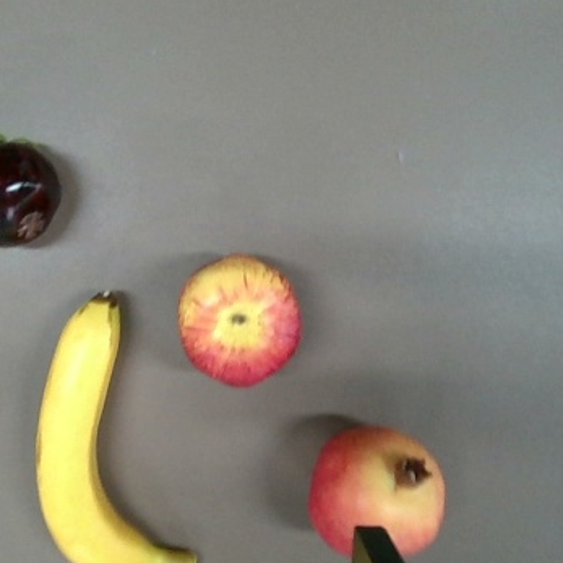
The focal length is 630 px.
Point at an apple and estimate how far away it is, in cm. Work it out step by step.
Location: (239, 305)
Edges: (213, 261), (264, 379)
Span in pixels = sqrt((264 - 213)^2 + (379 - 261)^2) = 129 px
True span ≈ 6.9 cm
Distance from the camera = focal length * true span / span in pixels = 630 * 6.9 / 129 = 33.7 cm
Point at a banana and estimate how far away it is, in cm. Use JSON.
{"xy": [94, 537], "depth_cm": 38.4}
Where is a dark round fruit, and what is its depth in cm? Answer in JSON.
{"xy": [4, 192], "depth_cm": 34.2}
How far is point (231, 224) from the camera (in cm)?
39.3
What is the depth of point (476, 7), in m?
0.374
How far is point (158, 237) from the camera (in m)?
0.394
